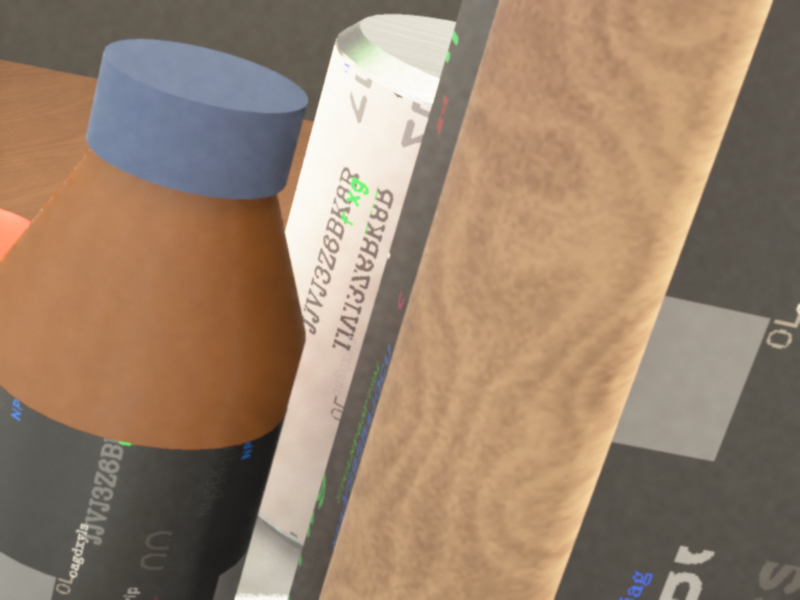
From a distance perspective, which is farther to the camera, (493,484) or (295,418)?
(295,418)

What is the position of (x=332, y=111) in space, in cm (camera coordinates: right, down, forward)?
(-1.4, -3.9, 32.5)

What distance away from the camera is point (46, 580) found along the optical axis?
0.232 meters

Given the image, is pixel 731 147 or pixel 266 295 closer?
pixel 731 147

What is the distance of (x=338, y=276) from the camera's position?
1.063 feet

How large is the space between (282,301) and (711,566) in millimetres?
73

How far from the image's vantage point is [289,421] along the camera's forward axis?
0.338 meters

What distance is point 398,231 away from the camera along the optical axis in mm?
293

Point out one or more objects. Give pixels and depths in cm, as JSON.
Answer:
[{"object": "bottle", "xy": [151, 336], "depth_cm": 21.9}]

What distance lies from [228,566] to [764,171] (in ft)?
0.340

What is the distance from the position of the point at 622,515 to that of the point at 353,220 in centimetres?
11.9

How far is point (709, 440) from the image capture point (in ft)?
0.701

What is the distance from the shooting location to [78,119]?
3180 mm

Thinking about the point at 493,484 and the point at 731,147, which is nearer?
the point at 493,484

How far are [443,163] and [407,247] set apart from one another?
0.81 inches

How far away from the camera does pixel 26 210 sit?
8.735ft

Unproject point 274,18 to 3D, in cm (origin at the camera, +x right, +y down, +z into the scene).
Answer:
(-27.9, -62.7, 350.7)

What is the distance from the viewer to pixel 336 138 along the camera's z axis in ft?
1.058
